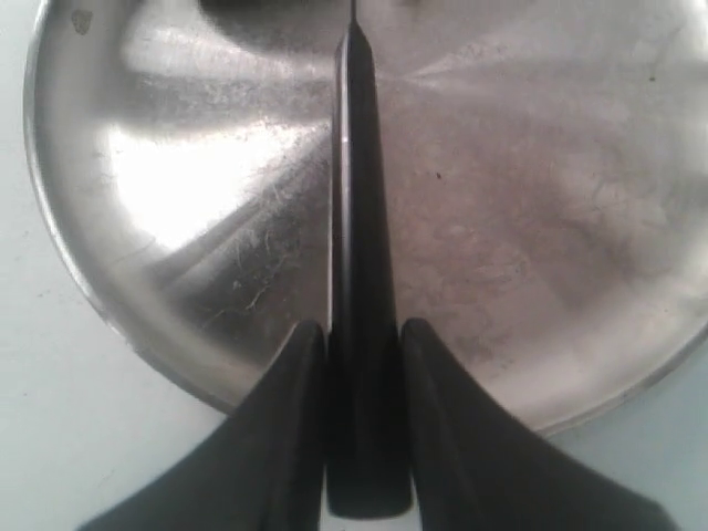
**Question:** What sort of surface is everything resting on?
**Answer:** A plain, pale surface

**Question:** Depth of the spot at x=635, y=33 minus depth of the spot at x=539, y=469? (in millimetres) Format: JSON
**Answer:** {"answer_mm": 137}

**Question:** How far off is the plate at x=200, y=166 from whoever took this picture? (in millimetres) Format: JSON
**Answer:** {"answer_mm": 194}

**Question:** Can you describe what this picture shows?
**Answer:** Two dark gripper fingers hold a long, dark handle over a round, shiny metal dish on a pale surface.

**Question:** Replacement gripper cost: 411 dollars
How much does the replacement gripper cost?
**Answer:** 411 dollars

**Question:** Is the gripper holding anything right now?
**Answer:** Yes, it is holding a long, dark handle between its two fingers.

